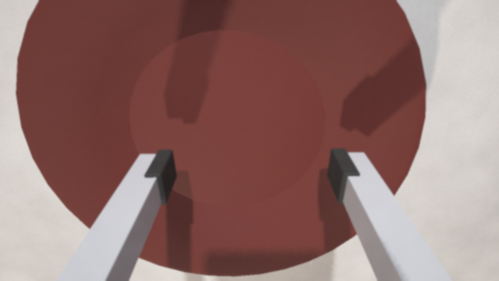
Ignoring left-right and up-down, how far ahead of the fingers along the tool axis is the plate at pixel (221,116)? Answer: 19 mm
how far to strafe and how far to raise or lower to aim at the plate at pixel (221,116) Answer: 15 mm to the left, then 15 mm up
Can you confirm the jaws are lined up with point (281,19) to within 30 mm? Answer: No
